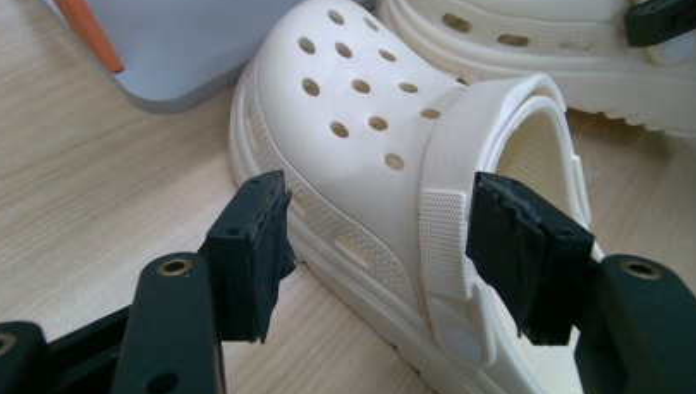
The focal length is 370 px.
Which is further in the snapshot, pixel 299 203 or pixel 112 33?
pixel 112 33

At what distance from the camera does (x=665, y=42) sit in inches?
8.13

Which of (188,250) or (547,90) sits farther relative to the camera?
(188,250)

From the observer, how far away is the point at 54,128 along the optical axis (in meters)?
0.188

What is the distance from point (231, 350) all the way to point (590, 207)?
0.246 metres

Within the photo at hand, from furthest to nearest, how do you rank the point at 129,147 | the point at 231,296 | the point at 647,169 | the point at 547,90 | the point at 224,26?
the point at 647,169 → the point at 224,26 → the point at 129,147 → the point at 547,90 → the point at 231,296

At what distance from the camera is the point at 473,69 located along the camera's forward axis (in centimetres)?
24.1

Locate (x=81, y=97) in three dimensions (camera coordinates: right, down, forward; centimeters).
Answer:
(-14.5, -5.4, 19.9)

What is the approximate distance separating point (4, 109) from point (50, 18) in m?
0.068

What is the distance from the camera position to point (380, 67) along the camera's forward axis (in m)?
0.170

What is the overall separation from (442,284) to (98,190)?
0.167m

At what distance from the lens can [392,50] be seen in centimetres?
17.9

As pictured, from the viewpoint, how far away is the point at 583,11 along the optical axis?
8.16 inches

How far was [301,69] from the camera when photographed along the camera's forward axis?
0.538ft

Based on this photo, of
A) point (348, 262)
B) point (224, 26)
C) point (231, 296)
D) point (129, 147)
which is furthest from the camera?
point (224, 26)

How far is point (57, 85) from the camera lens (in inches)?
7.80

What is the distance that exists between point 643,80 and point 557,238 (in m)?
0.231

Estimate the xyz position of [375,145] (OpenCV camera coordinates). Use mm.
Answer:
(11, -21, 149)

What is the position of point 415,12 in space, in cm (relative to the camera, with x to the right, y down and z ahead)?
(4.2, -11.7, 23.6)

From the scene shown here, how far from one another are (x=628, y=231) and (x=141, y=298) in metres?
0.300

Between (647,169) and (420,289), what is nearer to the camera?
(420,289)

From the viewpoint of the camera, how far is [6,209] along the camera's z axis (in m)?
0.167

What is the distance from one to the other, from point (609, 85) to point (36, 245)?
330 mm
